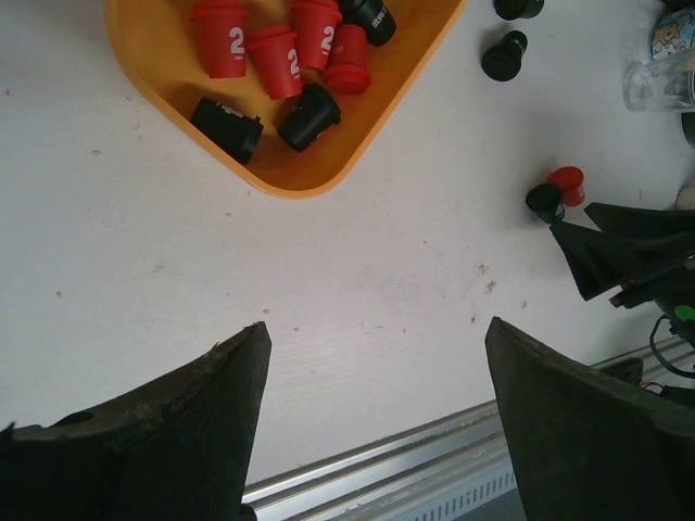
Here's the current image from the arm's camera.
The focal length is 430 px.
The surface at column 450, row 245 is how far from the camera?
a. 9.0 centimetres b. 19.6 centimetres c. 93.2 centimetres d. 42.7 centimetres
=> d
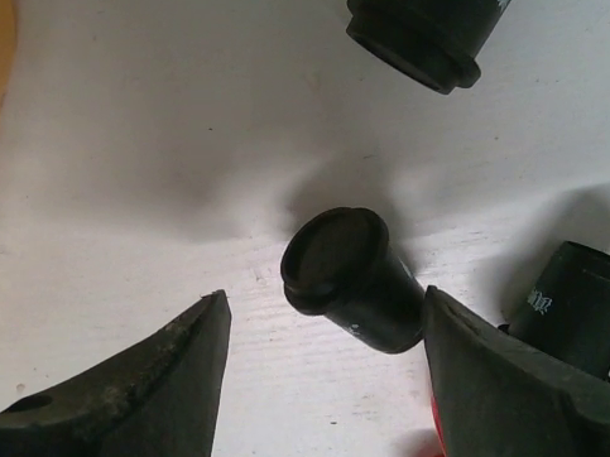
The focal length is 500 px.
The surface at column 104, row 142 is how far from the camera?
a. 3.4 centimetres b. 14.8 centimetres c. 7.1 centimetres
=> b
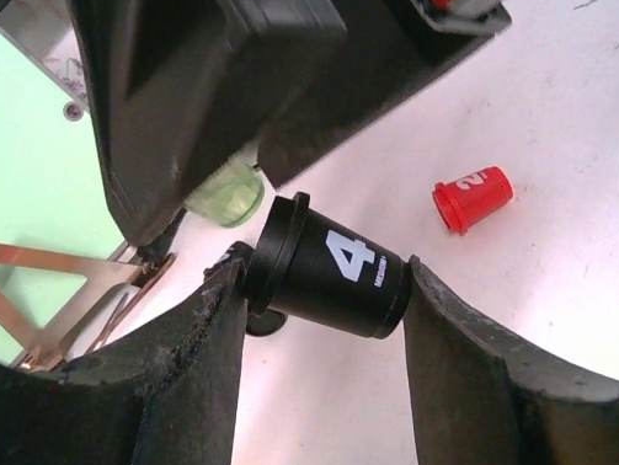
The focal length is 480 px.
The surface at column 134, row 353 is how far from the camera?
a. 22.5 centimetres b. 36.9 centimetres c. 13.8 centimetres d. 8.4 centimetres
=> d
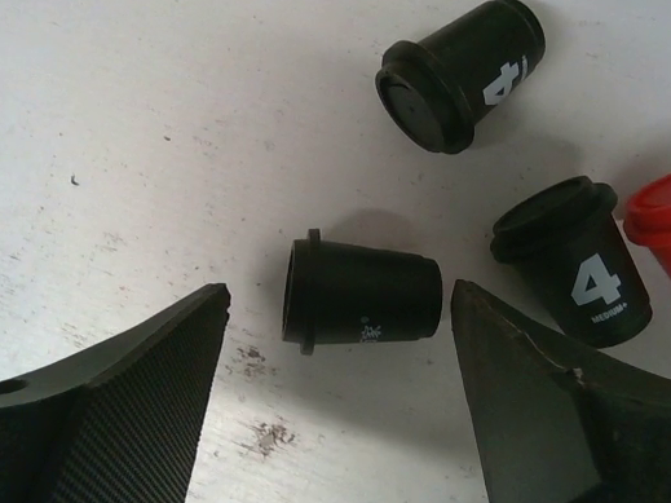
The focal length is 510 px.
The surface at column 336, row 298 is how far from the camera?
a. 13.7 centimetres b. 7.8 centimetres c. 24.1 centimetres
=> a
